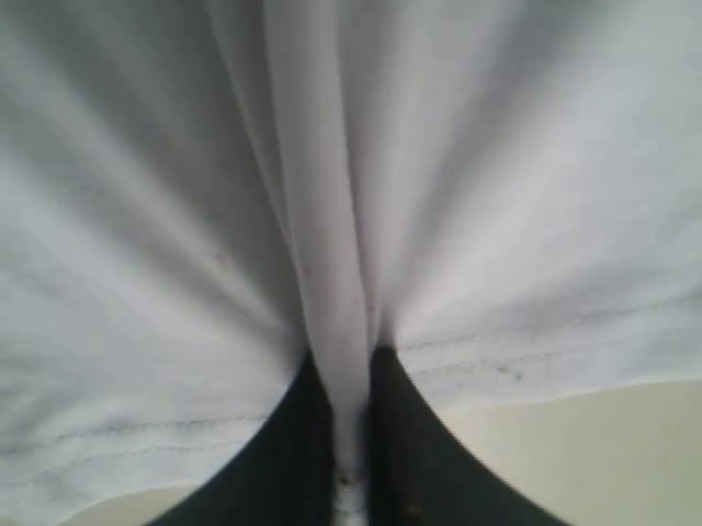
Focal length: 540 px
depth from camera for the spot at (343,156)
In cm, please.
about 8.9 centimeters
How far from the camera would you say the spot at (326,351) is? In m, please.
about 0.105 meters
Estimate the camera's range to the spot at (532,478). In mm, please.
about 144 millimeters
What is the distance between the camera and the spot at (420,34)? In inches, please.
about 3.3 inches
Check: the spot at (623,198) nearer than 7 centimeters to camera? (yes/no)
no
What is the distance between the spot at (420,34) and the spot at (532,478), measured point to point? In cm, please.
about 11.9 centimeters
